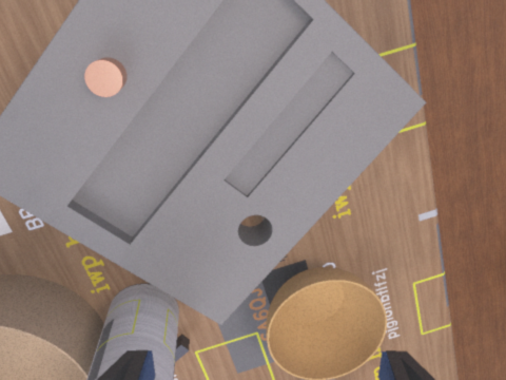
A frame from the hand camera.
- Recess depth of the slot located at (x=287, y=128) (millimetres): 4
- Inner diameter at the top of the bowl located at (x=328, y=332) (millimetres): 88
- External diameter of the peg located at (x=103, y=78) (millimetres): 19
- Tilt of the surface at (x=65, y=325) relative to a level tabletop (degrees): 88
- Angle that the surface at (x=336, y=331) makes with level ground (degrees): 51
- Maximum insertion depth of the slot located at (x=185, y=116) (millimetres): 11
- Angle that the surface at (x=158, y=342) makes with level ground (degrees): 90
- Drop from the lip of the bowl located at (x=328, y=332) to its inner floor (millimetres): 42
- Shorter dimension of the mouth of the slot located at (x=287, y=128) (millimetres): 20
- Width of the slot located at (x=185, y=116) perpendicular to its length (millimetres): 47
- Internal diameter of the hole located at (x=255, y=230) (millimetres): 24
